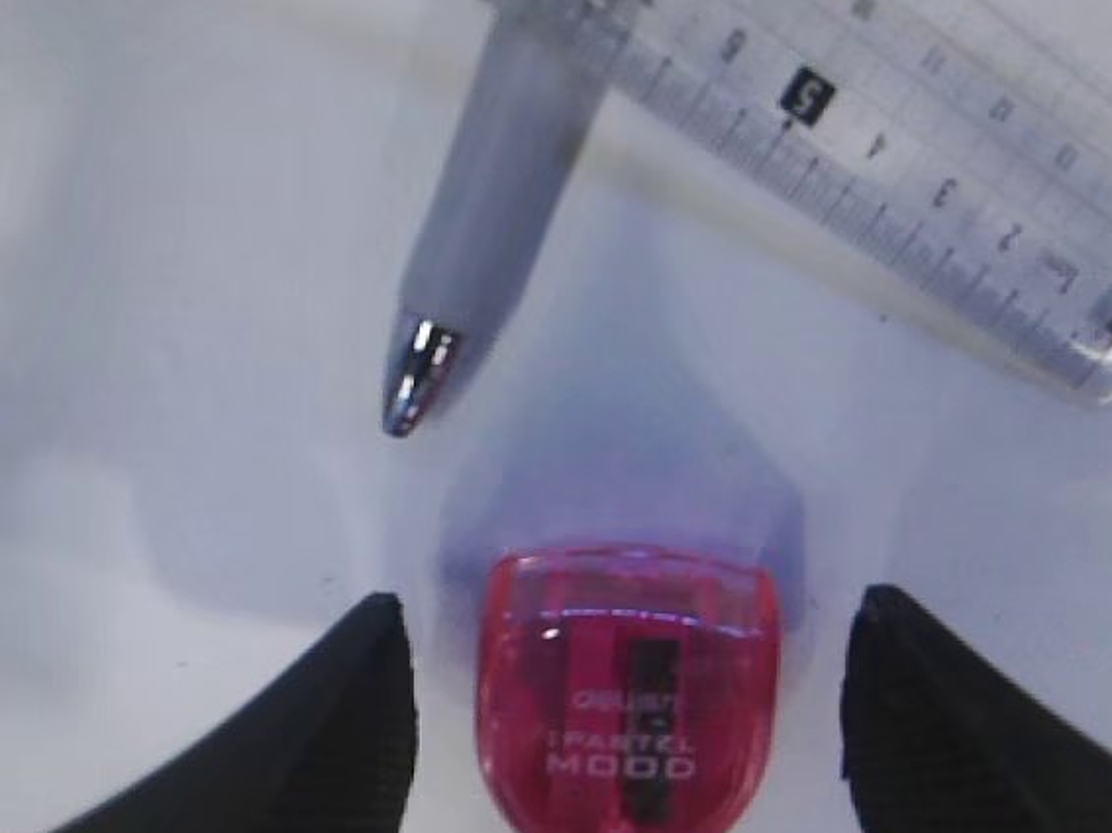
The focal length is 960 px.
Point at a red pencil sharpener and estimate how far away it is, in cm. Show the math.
Position in the image: (628, 702)
Edges: (477, 705), (773, 716)
Size in pixels = sqrt((773 - 477)^2 + (716 - 705)^2) = 296 px
Physical size ≈ 3.6 cm
Depth = focal length * physical size / size in pixels = 960 * 3.6 / 296 = 11.7 cm
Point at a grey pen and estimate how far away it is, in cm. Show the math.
Position in the image: (493, 198)
Edges: (430, 209), (539, 247)
Size in pixels = sqrt((539 - 430)^2 + (247 - 209)^2) = 115 px
Physical size ≈ 1.3 cm
Depth = focal length * physical size / size in pixels = 960 * 1.3 / 115 = 10.9 cm
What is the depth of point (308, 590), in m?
0.13
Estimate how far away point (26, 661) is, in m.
0.14
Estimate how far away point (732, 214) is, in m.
0.12
